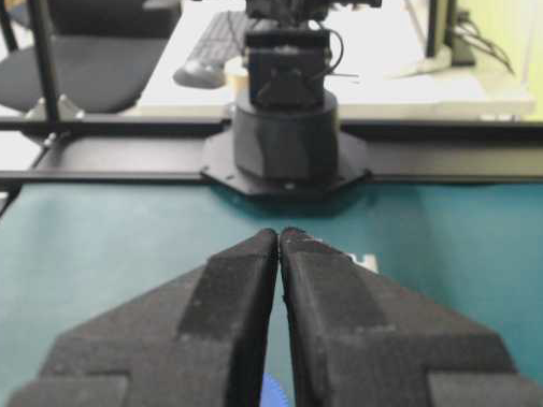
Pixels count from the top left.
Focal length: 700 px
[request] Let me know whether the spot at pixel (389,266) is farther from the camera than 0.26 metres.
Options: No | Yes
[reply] Yes
